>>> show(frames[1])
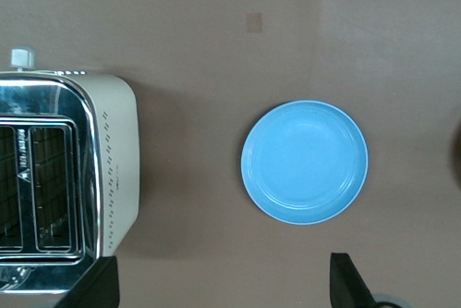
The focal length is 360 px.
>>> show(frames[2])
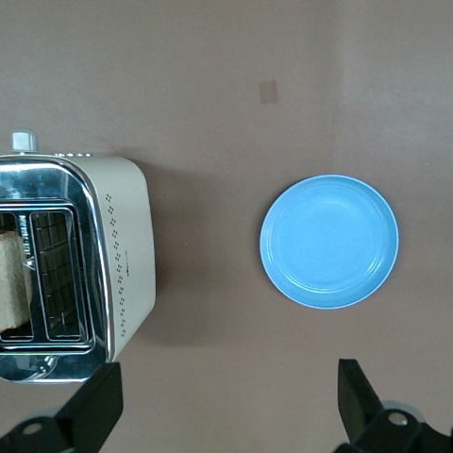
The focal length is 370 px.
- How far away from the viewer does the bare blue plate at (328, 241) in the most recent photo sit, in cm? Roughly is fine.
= 54
